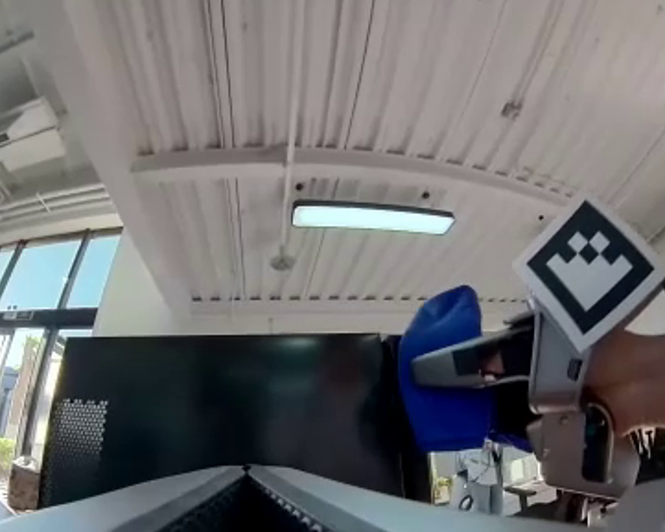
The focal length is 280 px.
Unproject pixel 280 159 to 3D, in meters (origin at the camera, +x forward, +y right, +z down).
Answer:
(1.810, -0.305, -0.700)

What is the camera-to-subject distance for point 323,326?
3568 millimetres

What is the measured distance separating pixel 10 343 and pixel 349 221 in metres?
5.004

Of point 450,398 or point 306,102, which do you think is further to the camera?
point 306,102

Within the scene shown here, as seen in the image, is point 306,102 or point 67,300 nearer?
point 306,102

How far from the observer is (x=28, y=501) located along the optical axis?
100.5 centimetres

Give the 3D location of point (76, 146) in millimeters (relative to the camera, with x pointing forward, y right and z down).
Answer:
(3414, -4011, -2332)

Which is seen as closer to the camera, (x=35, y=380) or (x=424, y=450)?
(x=424, y=450)

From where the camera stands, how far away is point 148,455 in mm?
167

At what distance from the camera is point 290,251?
9.061ft

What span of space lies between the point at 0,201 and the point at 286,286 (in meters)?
5.779

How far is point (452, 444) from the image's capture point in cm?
19.5

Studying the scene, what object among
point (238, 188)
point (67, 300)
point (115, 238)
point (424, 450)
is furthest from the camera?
point (115, 238)

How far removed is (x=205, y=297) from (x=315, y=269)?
1.360 meters

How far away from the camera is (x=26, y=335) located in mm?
2455

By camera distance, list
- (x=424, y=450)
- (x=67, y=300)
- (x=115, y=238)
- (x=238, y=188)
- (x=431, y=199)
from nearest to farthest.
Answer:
1. (x=424, y=450)
2. (x=238, y=188)
3. (x=431, y=199)
4. (x=67, y=300)
5. (x=115, y=238)

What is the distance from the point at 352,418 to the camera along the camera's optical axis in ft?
0.781

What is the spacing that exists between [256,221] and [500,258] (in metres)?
2.901

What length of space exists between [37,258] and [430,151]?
5.969 metres

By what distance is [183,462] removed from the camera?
17.3cm

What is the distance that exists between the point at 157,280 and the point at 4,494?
11.087 ft

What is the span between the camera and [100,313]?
273.8 centimetres

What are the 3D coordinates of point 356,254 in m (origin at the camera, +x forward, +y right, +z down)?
(3.001, 0.246, -0.115)
